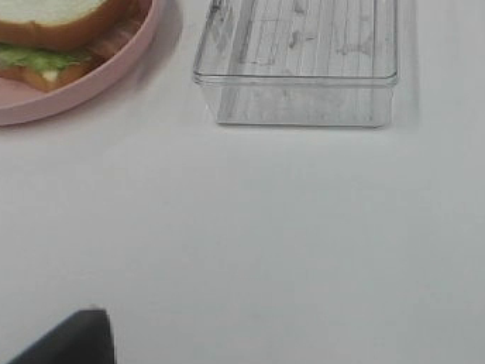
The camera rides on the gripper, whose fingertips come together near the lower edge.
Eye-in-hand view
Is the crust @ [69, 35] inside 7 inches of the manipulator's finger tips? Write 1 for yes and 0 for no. 0
